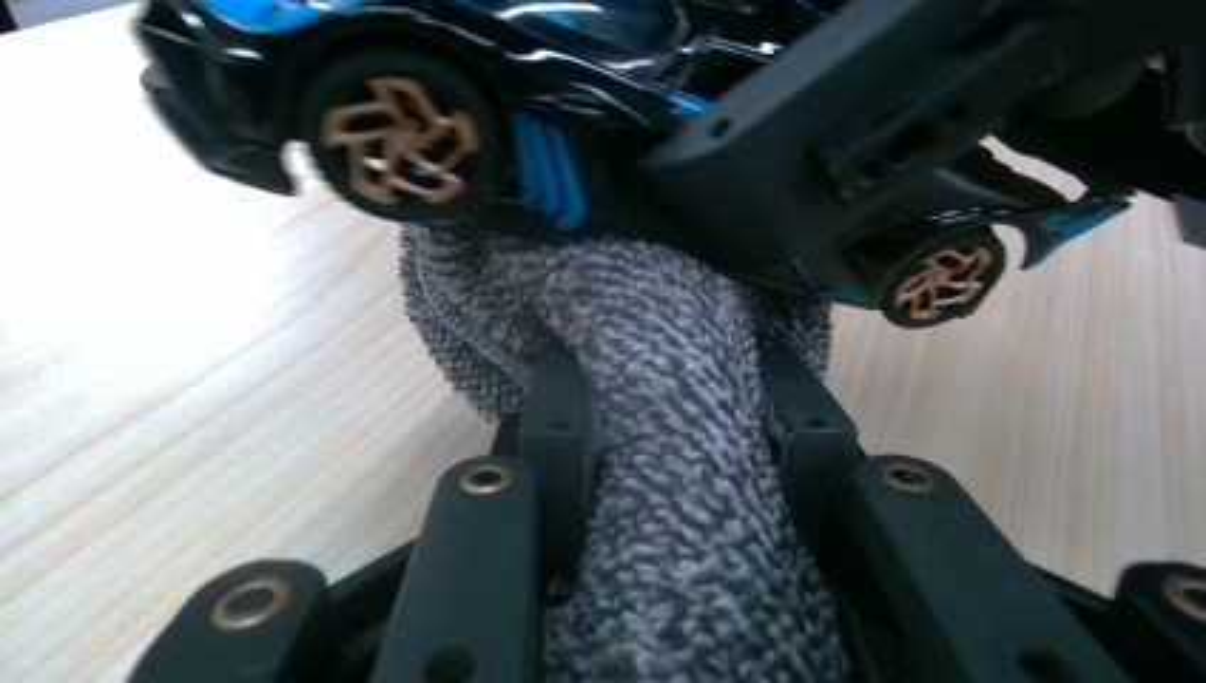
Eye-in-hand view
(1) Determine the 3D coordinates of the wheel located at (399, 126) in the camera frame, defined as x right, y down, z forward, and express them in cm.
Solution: (-2.4, -2.6, 7.3)
